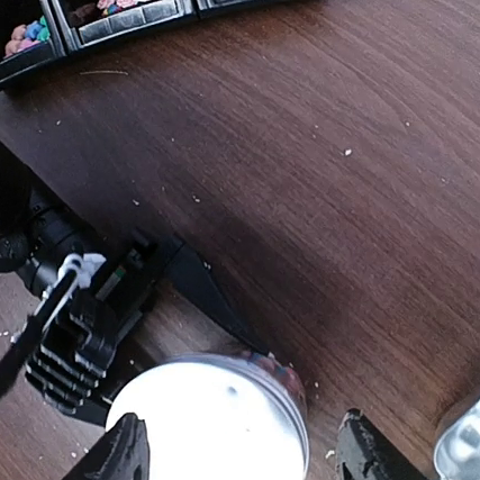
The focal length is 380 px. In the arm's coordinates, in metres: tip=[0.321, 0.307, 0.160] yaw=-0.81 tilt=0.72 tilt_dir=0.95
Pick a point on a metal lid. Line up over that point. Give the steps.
Metal lid: at (225, 437)
Where the gripper would land: (258, 407)
Offset right in the image: about -0.012 m
Offset up in the image: about -0.013 m
Image right, in the arm's axes = (cos(yaw), sin(yaw)) = (cos(-0.81), sin(-0.81)) = (0.689, -0.724)
Image up, in the arm's axes = (-sin(yaw), cos(yaw)) = (0.724, 0.689)
Move = offset right * image right + offset up * image up = -0.012 * (0.689, -0.724) + (-0.013) * (0.724, 0.689) = (-0.018, 0.000) m
Target = tip + move = (0.321, 0.307) + (-0.018, 0.000) = (0.303, 0.307) m
Length of the move = sqrt((-0.018)^2 + 0.000^2) = 0.018 m
Lined up already (within 0.02 m)? 0.018 < 0.02, so yes
